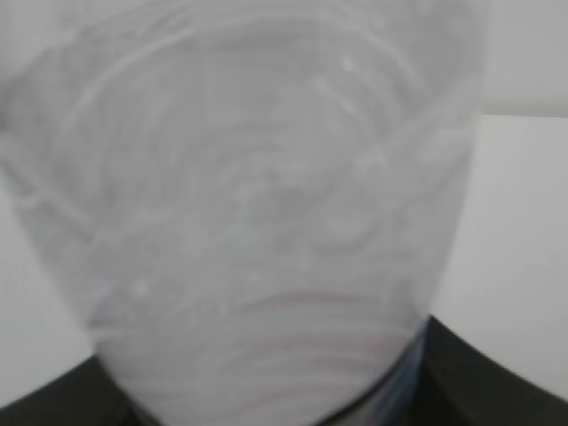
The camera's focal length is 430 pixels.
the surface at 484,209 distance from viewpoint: 243 mm
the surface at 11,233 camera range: 292 mm
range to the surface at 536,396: 67 mm
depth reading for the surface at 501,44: 305 mm
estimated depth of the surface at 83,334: 218 mm
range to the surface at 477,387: 71 mm
